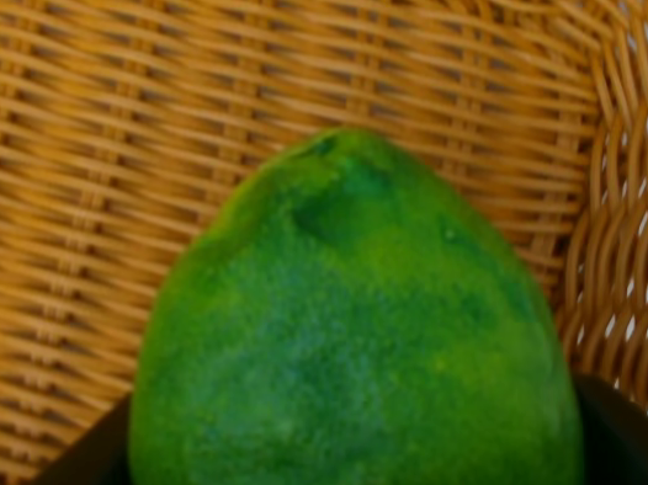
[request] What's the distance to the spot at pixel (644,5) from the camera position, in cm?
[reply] Estimated at 18.3 centimetres.
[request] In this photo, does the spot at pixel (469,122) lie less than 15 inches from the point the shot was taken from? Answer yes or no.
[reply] Yes.
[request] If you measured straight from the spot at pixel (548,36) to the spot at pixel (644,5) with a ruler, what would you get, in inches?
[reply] About 1.0 inches, straight-line.
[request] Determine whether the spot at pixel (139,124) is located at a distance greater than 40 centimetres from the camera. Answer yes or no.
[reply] No.
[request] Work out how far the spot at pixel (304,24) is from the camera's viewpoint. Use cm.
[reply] About 19.3 centimetres from the camera.
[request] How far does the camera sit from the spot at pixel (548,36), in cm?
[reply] Close to 19.6 centimetres.
